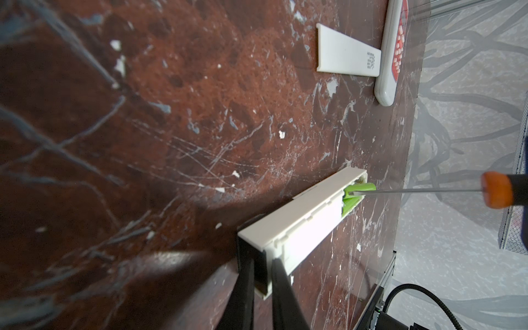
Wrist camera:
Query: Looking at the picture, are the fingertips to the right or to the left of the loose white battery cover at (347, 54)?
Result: Left.
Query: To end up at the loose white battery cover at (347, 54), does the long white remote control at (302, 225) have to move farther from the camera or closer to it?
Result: Farther.
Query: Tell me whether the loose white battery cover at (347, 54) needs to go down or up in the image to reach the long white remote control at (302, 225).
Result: Down.
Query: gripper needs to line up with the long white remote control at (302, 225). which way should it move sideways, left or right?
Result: Right.
